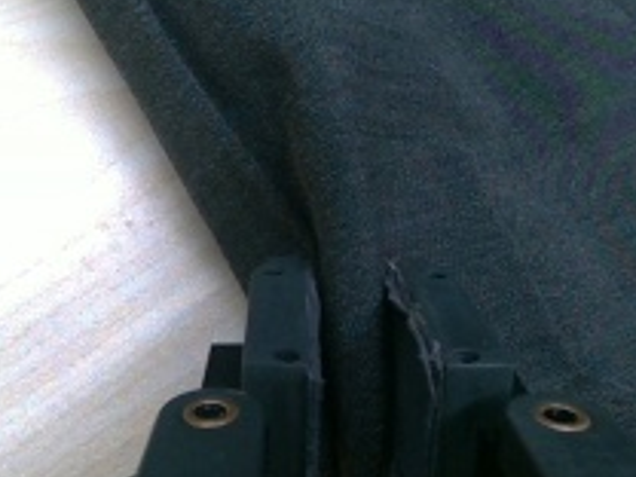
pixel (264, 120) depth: 11.7 centimetres
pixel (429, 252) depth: 11.2 centimetres
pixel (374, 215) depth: 11.0 centimetres
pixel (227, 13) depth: 12.1 centimetres
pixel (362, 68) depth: 12.3 centimetres
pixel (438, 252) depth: 11.3 centimetres
